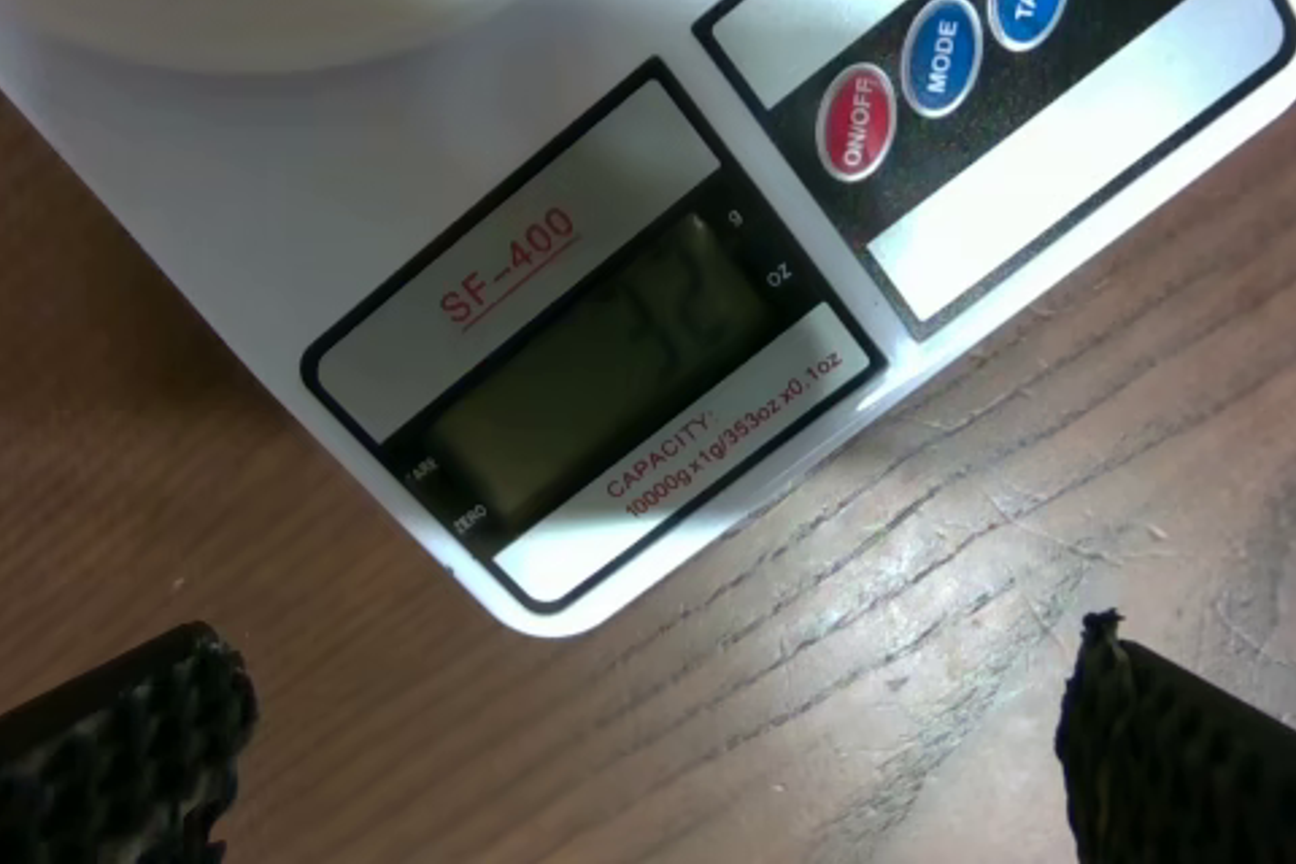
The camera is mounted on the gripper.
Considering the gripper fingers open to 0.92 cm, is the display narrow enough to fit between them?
No.
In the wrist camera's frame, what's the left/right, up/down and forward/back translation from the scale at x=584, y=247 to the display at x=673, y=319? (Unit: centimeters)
right 1.3; down 1.0; forward 0.4
